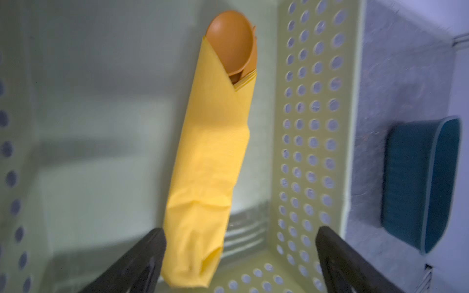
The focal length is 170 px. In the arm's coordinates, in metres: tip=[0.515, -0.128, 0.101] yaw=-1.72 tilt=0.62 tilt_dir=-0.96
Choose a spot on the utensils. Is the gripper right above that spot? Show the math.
Utensils: at (229, 38)
Where the gripper would land: (208, 205)
Gap right in the picture ≈ 0.017 m
Gap up in the picture ≈ 0.128 m
Picture right, in the arm's axes = (cos(yaw), sin(yaw)) = (cos(-1.72), sin(-1.72)) = (-0.149, -0.989)
Picture up, in the arm's axes = (-sin(yaw), cos(yaw)) = (0.989, -0.149)
Move = gap right × picture right + gap up × picture up = 0.017 × (-0.149, -0.989) + 0.128 × (0.989, -0.149) = (0.124, -0.036) m
Goal = tip + move = (0.515, -0.128) + (0.124, -0.036) = (0.639, -0.164) m
Distance to move = √(0.124² + (-0.036)²) = 0.129 m
Lined up (within 0.02 m)? 0.129 ≥ 0.02, so no
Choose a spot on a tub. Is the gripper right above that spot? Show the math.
Tub: at (418, 182)
Where the gripper would land: (208, 205)
Gap right in the picture ≈ 0.363 m
Gap up in the picture ≈ -0.021 m (measured parallel to the ground, though from here the point appears above the landing spot)
Picture right, in the arm's axes = (cos(yaw), sin(yaw)) = (cos(-1.72), sin(-1.72)) = (-0.149, -0.989)
Picture up, in the arm's axes = (-sin(yaw), cos(yaw)) = (0.989, -0.149)
Move = gap right × picture right + gap up × picture up = 0.363 × (-0.149, -0.989) + (-0.021) × (0.989, -0.149) = (-0.075, -0.356) m
Goal = tip + move = (0.515, -0.128) + (-0.075, -0.356) = (0.440, -0.484) m
Distance to move = √((-0.075)² + (-0.356)²) = 0.364 m
Lined up (within 0.02 m)? 0.364 ≥ 0.02, so no
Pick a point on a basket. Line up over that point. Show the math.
Basket: at (307, 141)
Where the gripper would land: (208, 205)
Gap right in the picture ≈ 0.082 m
Gap up in the picture ≈ 0.050 m
Picture right, in the arm's axes = (cos(yaw), sin(yaw)) = (cos(-1.72), sin(-1.72)) = (-0.149, -0.989)
Picture up, in the arm's axes = (-sin(yaw), cos(yaw)) = (0.989, -0.149)
Move = gap right × picture right + gap up × picture up = 0.082 × (-0.149, -0.989) + 0.050 × (0.989, -0.149) = (0.037, -0.089) m
Goal = tip + move = (0.515, -0.128) + (0.037, -0.089) = (0.552, -0.217) m
Distance to move = √(0.037² + (-0.089)²) = 0.096 m
Lined up to begin with (within 0.02 m)? 0.096 ≥ 0.02, so no
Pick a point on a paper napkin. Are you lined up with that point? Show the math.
Paper napkin: at (210, 162)
Where the gripper would land: (208, 205)
Gap right in the picture ≈ 0.001 m
Gap up in the picture ≈ 0.035 m
Picture right, in the arm's axes = (cos(yaw), sin(yaw)) = (cos(-1.72), sin(-1.72)) = (-0.149, -0.989)
Picture up, in the arm's axes = (-sin(yaw), cos(yaw)) = (0.989, -0.149)
Move = gap right × picture right + gap up × picture up = 0.001 × (-0.149, -0.989) + 0.035 × (0.989, -0.149) = (0.034, -0.006) m
Goal = tip + move = (0.515, -0.128) + (0.034, -0.006) = (0.549, -0.134) m
Distance to move = √(0.034² + (-0.006)²) = 0.035 m
Lined up (within 0.02 m)? 0.035 ≥ 0.02, so no
